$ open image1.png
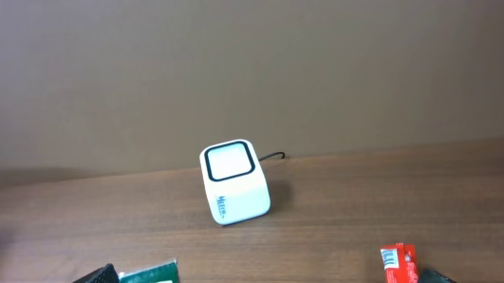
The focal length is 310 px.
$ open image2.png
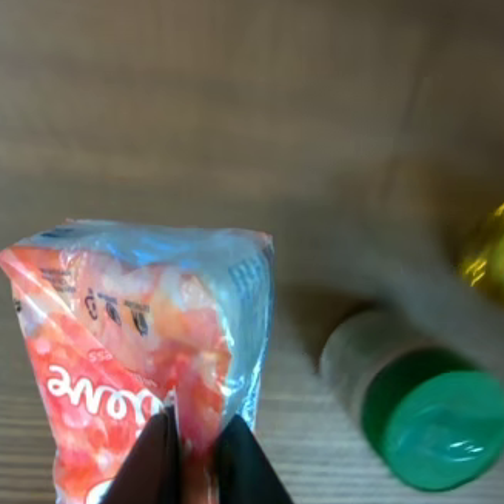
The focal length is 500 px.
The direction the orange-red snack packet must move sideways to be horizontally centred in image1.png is left.
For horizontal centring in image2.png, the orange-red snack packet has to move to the right.
